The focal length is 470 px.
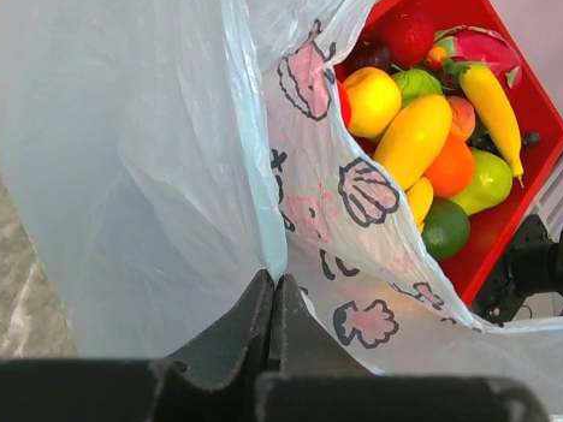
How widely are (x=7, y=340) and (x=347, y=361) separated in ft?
1.125

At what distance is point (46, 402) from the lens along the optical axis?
0.106ft

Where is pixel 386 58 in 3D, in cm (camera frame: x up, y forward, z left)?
(16.9, 52.3, -11.7)

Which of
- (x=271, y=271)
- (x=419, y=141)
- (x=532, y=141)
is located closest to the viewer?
(x=271, y=271)

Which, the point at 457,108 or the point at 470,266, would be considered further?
the point at 457,108

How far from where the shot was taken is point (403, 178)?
468mm

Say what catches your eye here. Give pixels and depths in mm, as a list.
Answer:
- green lime [444,227]: 493 mm
- yellow banana [493,110]: 538 mm

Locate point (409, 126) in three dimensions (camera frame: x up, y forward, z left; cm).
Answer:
(8.3, 46.4, -12.7)

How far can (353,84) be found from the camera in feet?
1.592

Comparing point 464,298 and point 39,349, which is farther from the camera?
point 464,298

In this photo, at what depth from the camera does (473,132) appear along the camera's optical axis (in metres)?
0.579

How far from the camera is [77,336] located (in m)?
0.353

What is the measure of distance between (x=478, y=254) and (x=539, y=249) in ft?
0.422

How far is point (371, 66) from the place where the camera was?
0.507m

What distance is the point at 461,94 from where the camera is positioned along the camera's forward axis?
548 millimetres

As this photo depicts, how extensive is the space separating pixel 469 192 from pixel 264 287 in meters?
0.477

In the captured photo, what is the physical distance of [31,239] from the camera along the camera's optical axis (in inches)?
14.19

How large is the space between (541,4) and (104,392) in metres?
0.837
